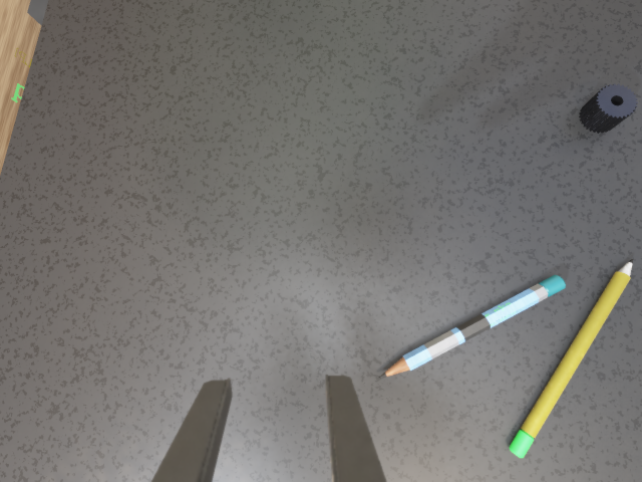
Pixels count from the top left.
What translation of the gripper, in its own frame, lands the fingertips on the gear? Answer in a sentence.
Your fingertips get to the gear if you move the hand 19.9 cm to the right, 7.7 cm up and 14.4 cm forward.
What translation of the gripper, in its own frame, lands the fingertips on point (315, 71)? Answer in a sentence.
Your fingertips get to point (315, 71) if you move the hand 1.9 cm to the right, 10.2 cm up and 21.4 cm forward.
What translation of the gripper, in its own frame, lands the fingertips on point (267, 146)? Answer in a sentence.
Your fingertips get to point (267, 146) if you move the hand 1.8 cm to the left, 5.1 cm up and 18.6 cm forward.
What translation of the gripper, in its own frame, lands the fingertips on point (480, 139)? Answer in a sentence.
Your fingertips get to point (480, 139) if you move the hand 13.1 cm to the right, 5.7 cm up and 16.6 cm forward.
